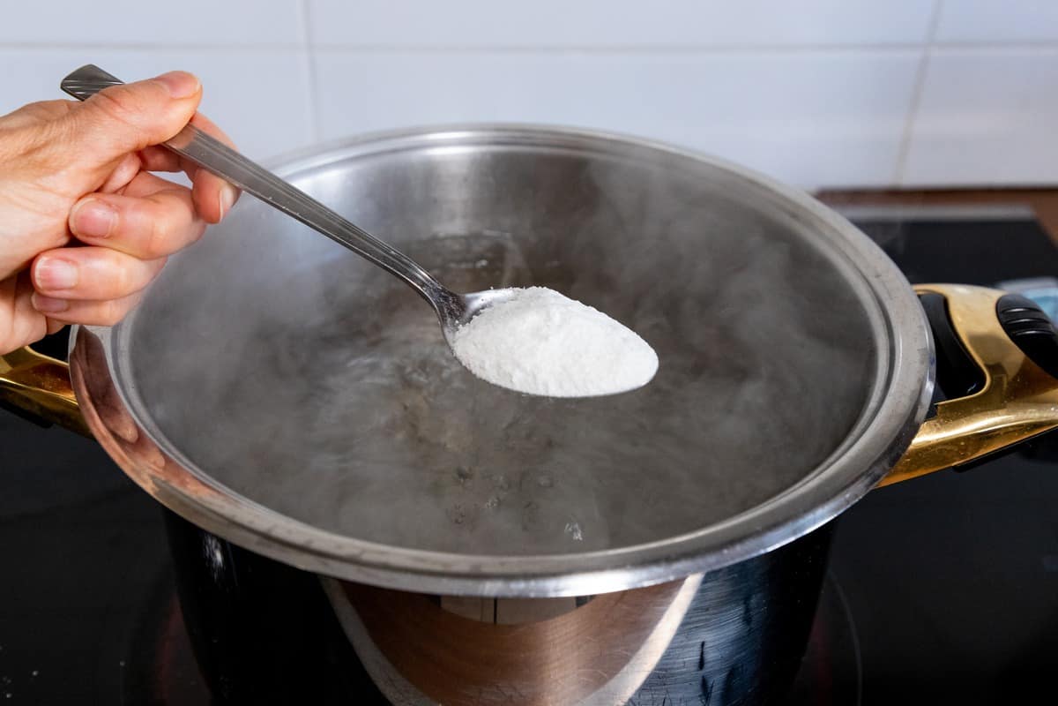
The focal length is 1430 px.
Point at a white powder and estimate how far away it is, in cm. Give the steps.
Pixel: (554, 346)
Opposite edges: (456, 334), (657, 363)
Apparent span = sqrt((657 - 456)**2 + (363 - 334)**2) = 203 px
Real span ~ 6.6 cm
Distance from the camera = focal length * real span / apparent span = 1430 * 6.6 / 203 = 46.5 cm
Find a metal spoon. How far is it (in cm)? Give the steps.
Pixel: (303, 210)
Opposite edges: (72, 73), (478, 311)
Apparent span = sqrt((478 - 72)**2 + (311 - 73)**2) = 471 px
Real span ~ 14.9 cm
Distance from the camera = focal length * real span / apparent span = 1430 * 14.9 / 471 = 45.2 cm
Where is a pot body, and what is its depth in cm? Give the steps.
Pixel: (483, 462)
Opposite edges: (78, 386), (927, 355)
Apparent span = sqrt((927 - 78)**2 + (386 - 355)**2) = 850 px
Real span ~ 29.5 cm
Distance from the camera = focal length * real span / apparent span = 1430 * 29.5 / 850 = 49.6 cm
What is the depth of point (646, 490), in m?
0.47
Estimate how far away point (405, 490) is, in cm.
46.6
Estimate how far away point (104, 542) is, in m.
0.53
